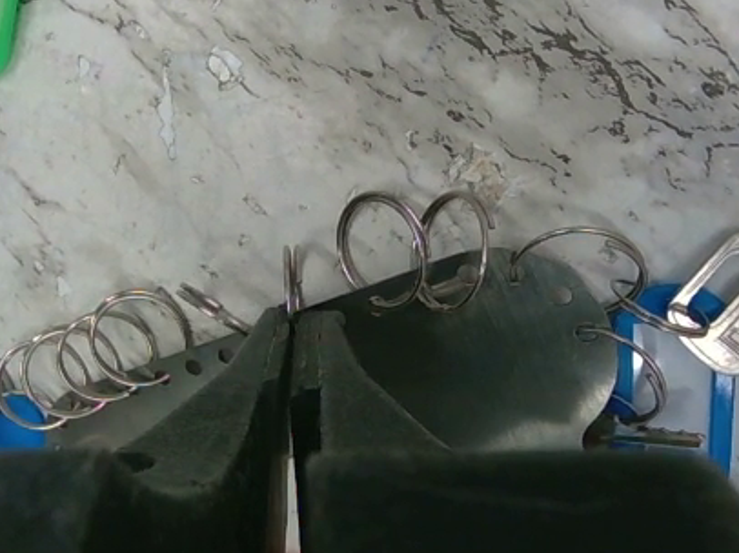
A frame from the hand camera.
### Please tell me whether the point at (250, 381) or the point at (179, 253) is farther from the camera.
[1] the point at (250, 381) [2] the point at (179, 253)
2

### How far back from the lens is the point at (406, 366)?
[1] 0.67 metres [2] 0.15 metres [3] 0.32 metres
2

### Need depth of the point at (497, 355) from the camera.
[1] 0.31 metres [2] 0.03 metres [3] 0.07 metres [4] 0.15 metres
4

